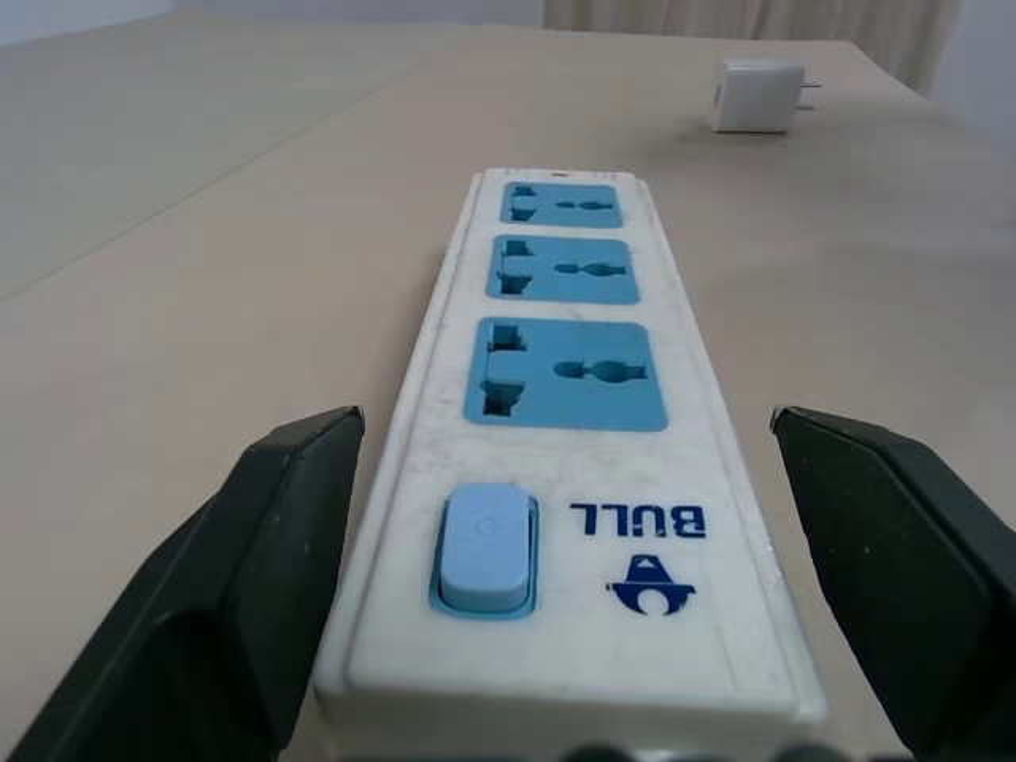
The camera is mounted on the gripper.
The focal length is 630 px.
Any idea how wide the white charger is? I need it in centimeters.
About 4.7 cm
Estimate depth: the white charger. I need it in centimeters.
About 34.2 cm
